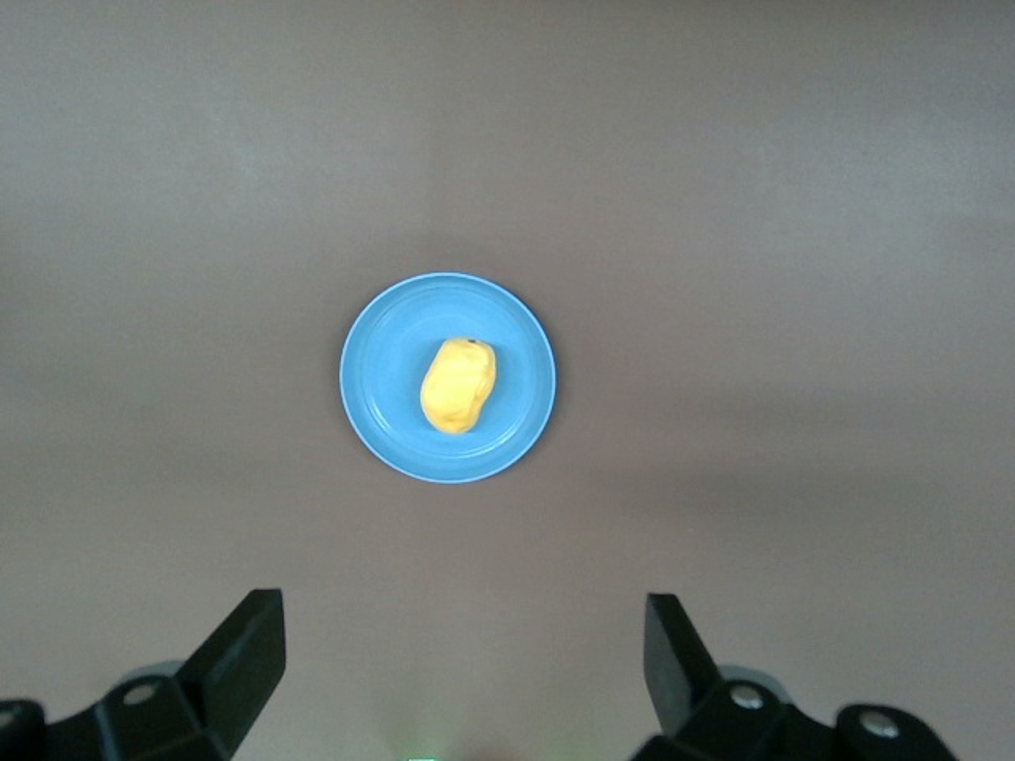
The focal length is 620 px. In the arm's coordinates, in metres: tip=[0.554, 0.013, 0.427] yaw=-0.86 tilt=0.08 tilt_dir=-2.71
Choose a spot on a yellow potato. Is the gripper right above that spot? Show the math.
Yellow potato: at (460, 379)
Where the gripper would land: (504, 361)
Gap right in the picture ≈ -0.038 m
Gap up in the picture ≈ -0.009 m
Picture right, in the arm's axes = (cos(yaw), sin(yaw)) = (cos(-0.86), sin(-0.86)) = (0.652, -0.758)
Picture up, in the arm's axes = (-sin(yaw), cos(yaw)) = (0.758, 0.652)
Move = gap right × picture right + gap up × picture up = -0.038 × (0.652, -0.758) + (-0.009) × (0.758, 0.652) = (-0.032, 0.023) m
New position = tip + move = (0.554, 0.013) + (-0.032, 0.023) = (0.522, 0.036) m
Length of the move = √((-0.032)² + 0.023²) = 0.039 m
Lined up (within 0.02 m)? 0.039 ≥ 0.02, so no
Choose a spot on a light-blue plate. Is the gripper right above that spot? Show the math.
Light-blue plate: at (397, 336)
Where the gripper would land: (504, 361)
Gap right in the picture ≈ -0.100 m
Gap up in the picture ≈ 0.024 m
Picture right, in the arm's axes = (cos(yaw), sin(yaw)) = (cos(-0.86), sin(-0.86)) = (0.652, -0.758)
Picture up, in the arm's axes = (-sin(yaw), cos(yaw)) = (0.758, 0.652)
Move = gap right × picture right + gap up × picture up = -0.100 × (0.652, -0.758) + 0.024 × (0.758, 0.652) = (-0.047, 0.091) m
New position = tip + move = (0.554, 0.013) + (-0.047, 0.091) = (0.507, 0.104) m
Length of the move = √((-0.047)² + 0.091²) = 0.102 m
Lined up (within 0.02 m)? 0.102 ≥ 0.02, so no
